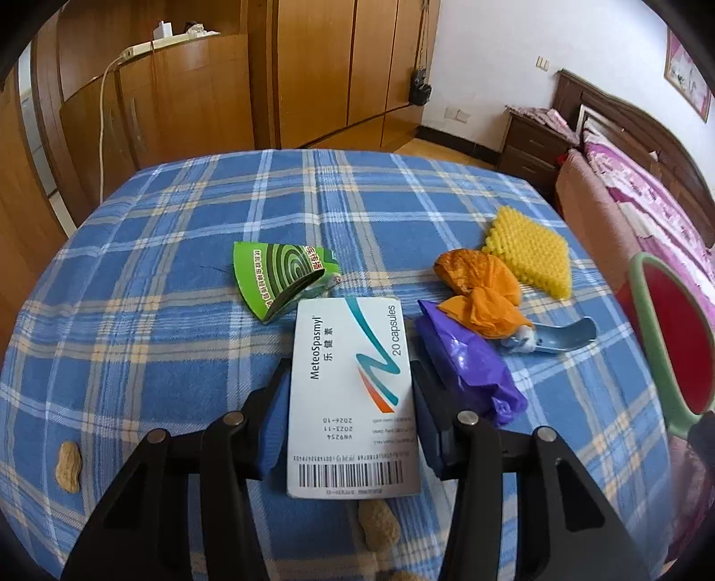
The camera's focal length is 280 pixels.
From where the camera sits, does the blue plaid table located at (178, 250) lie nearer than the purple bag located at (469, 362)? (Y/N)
N
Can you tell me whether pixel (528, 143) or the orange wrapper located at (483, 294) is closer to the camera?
orange wrapper located at (483, 294)
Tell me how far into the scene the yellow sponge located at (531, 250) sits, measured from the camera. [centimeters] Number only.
18.7
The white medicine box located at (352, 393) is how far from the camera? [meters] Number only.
0.101
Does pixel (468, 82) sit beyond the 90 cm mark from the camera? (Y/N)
Y
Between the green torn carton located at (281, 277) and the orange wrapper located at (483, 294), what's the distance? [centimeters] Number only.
11.5
